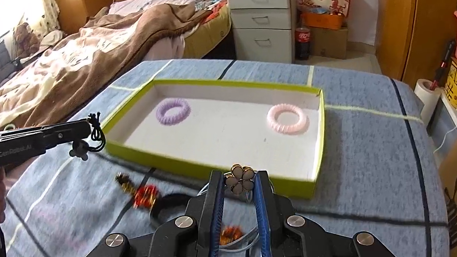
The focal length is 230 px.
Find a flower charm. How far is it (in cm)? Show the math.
Pixel: (241, 180)
Edge pixels: (237, 196), (240, 164)
Span in the image = √((240 - 237)² + (196 - 164)²) = 32 px
Real span ≈ 1.8 cm
Depth = focal length · real span / span in the image = 230 · 1.8 / 32 = 12.9 cm
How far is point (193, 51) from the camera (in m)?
1.10
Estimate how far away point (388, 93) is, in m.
0.31
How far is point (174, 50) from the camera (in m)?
0.96
